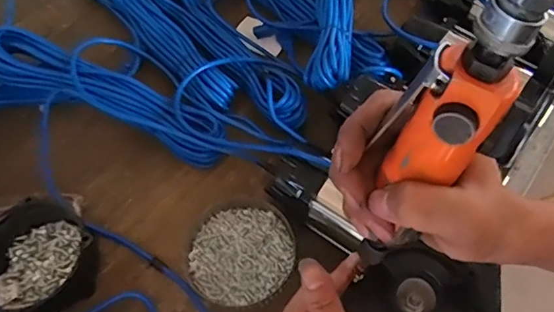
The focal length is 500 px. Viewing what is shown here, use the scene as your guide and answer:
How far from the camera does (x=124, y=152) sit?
2.438 feet

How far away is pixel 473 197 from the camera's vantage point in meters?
0.24

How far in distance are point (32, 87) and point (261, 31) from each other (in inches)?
13.19

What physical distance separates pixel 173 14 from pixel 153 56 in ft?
0.27

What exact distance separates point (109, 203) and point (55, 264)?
0.328 ft

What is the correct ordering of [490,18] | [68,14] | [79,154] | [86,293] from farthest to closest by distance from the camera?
[68,14]
[79,154]
[86,293]
[490,18]

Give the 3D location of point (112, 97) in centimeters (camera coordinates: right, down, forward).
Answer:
(-21.8, -7.9, 69.7)

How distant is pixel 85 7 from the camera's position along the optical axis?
90.2cm

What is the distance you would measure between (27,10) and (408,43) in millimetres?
644

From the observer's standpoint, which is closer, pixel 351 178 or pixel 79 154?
pixel 351 178

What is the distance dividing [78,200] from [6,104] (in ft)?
0.62

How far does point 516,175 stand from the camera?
68.6 centimetres

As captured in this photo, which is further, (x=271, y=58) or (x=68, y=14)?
(x=68, y=14)

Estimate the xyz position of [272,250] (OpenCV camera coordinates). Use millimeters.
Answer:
(-4, 119, 641)

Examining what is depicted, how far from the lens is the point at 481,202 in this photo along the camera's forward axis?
0.24 m

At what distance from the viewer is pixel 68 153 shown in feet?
2.40

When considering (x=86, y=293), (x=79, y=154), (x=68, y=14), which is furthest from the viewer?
(x=68, y=14)

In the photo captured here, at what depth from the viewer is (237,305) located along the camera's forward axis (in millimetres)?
598

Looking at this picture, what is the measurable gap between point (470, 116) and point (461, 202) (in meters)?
0.05

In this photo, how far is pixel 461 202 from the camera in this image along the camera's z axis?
23.8cm

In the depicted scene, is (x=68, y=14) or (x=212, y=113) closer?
(x=212, y=113)

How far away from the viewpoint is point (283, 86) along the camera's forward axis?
717 mm

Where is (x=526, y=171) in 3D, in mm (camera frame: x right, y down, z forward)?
(359, 23, 687)
